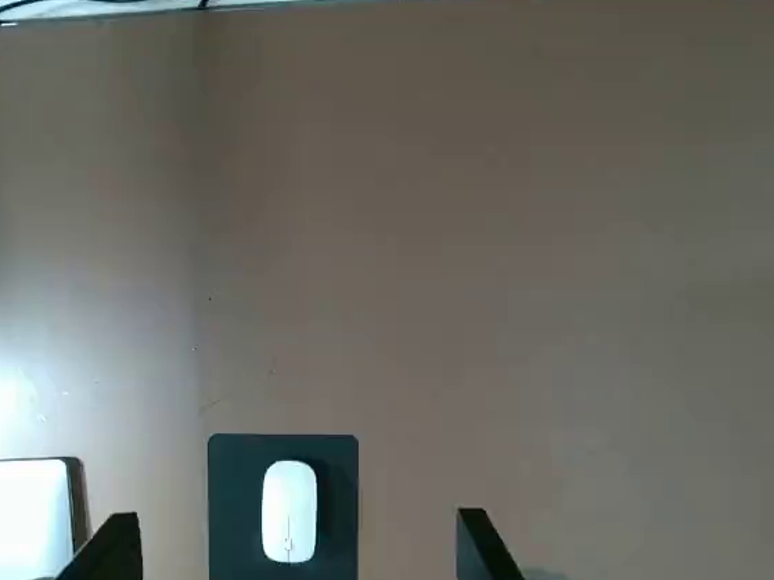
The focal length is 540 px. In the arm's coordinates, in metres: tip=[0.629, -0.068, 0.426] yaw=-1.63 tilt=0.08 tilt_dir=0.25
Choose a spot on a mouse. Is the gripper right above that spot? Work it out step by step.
Mouse: pixel (287, 510)
Spot straight below the gripper: (336, 361)
Error right in the image ≈ -0.052 m
Error up in the image ≈ -0.155 m
Image right, in the arm's axes = (cos(yaw), sin(yaw)) = (cos(-1.63), sin(-1.63)) = (-0.059, -0.998)
Image up, in the arm's axes = (-sin(yaw), cos(yaw)) = (0.998, -0.059)
Move = error right × image right + error up × image up = -0.052 × (-0.059, -0.998) + (-0.155) × (0.998, -0.059) = (-0.152, 0.061) m
Target = tip + move = (0.629, -0.068) + (-0.152, 0.061) = (0.477, -0.007) m
Distance to move = √((-0.152)² + 0.061²) = 0.164 m
Lined up (within 0.02 m)? 0.164 ≥ 0.02, so no
